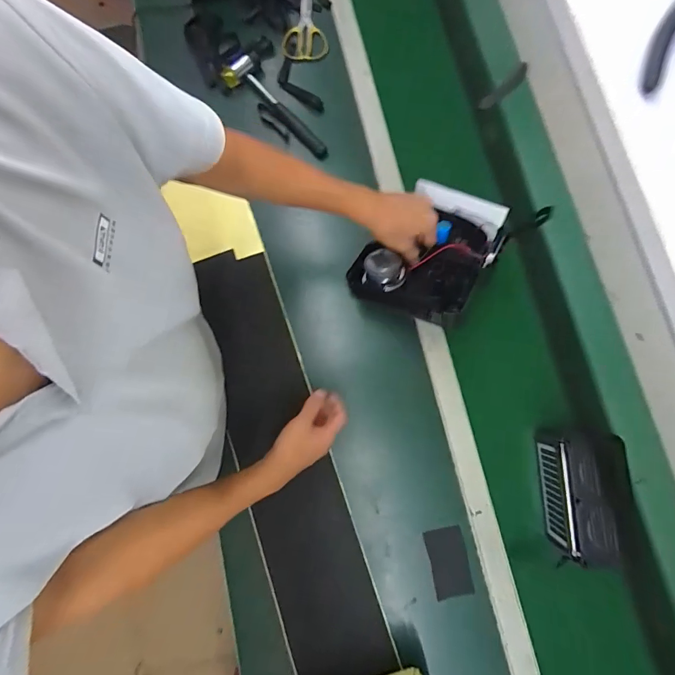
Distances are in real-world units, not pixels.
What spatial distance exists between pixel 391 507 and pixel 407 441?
4.13 inches

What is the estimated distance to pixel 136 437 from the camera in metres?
0.318

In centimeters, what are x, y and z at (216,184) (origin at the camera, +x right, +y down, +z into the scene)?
(-14.4, -18.7, 46.5)

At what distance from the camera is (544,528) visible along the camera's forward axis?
2.042 ft

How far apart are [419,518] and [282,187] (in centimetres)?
53.8

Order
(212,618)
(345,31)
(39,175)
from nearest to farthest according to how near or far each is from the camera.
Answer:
1. (39,175)
2. (345,31)
3. (212,618)

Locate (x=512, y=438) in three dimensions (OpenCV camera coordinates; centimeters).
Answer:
(29.3, 16.3, 66.1)

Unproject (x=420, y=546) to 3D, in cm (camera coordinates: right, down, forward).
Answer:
(13.3, 32.3, 64.6)

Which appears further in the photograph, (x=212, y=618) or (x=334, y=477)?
(x=212, y=618)

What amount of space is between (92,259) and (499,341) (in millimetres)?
608

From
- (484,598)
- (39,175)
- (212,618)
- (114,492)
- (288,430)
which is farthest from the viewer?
(212,618)

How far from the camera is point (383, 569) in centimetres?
64.0

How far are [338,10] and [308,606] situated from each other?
3.599 ft

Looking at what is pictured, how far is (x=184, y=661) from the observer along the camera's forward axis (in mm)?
1332

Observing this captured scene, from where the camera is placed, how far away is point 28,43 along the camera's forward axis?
0.188m

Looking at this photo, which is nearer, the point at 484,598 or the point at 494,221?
the point at 494,221

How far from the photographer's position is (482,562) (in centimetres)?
63.6

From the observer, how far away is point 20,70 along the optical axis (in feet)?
0.619

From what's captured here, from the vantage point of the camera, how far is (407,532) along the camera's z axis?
25.40 inches

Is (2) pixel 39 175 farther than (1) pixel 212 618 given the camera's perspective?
No

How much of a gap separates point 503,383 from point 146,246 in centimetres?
58.6

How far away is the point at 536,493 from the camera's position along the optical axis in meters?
0.634

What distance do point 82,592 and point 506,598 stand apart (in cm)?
58.1
